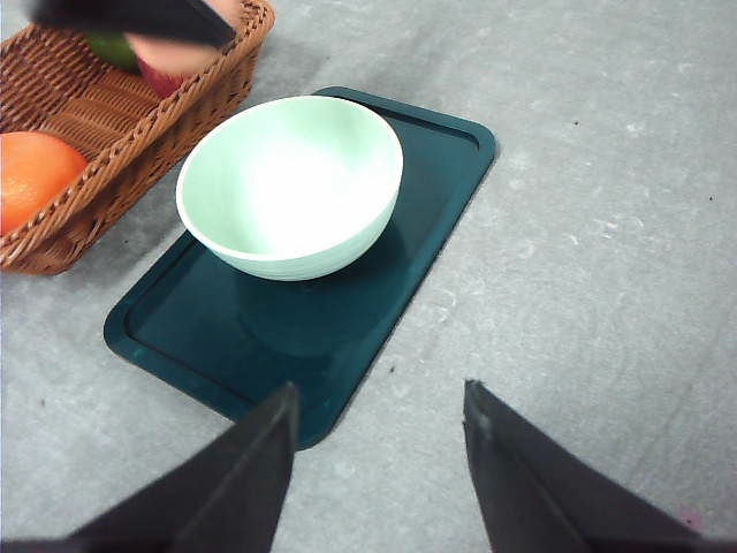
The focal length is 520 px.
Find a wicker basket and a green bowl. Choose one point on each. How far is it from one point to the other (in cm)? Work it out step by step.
Wicker basket: pixel (104, 111), depth ~ 44.7 cm
Green bowl: pixel (289, 184), depth ~ 35.5 cm
Difference across the image ~ 19.0 cm
Depth difference = 44.7 - 35.5 = 9.2 cm
Straight-line distance = sqrt(difference across the image**2 + depth difference**2) = sqrt(19.0**2 + 9.2**2) = 21.1 cm
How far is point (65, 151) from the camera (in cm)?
34.7
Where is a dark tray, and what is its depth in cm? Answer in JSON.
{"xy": [347, 334], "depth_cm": 30.7}
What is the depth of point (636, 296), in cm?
30.7
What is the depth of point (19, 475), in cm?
28.3
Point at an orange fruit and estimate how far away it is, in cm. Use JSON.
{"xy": [35, 173], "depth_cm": 32.5}
